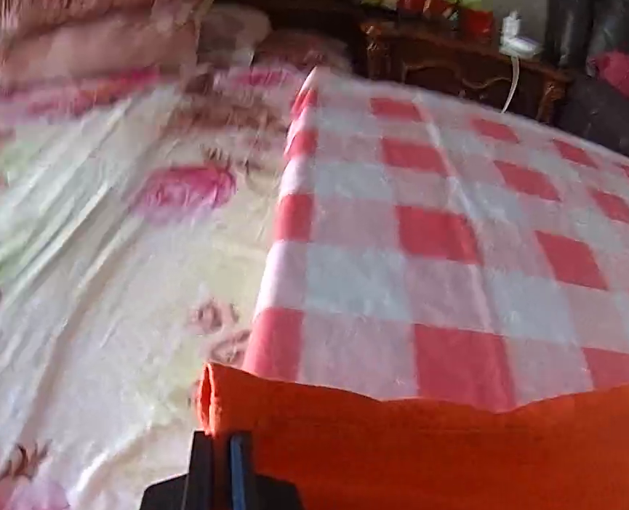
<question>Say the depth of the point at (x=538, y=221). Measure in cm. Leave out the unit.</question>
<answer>33.4</answer>
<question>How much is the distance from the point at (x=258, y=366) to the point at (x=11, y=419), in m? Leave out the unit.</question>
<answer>0.237</answer>
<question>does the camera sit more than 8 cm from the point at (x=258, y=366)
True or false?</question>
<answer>true</answer>
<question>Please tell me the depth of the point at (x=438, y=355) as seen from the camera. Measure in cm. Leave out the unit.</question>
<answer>21.9</answer>
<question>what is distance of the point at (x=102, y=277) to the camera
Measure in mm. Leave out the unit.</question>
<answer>412</answer>
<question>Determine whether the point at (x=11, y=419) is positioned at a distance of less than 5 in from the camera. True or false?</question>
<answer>false</answer>
